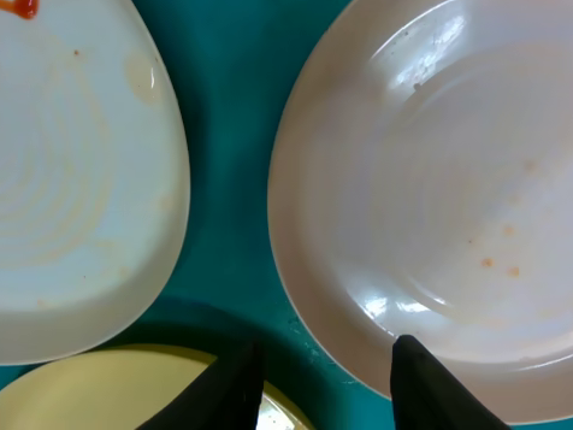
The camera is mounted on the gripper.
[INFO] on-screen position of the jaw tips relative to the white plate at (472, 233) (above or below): Below
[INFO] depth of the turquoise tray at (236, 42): 13.9 centimetres
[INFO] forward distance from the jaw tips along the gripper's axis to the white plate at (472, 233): 6.7 centimetres
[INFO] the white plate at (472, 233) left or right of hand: Right
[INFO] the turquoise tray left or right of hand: Left
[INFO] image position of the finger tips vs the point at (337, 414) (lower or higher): Higher
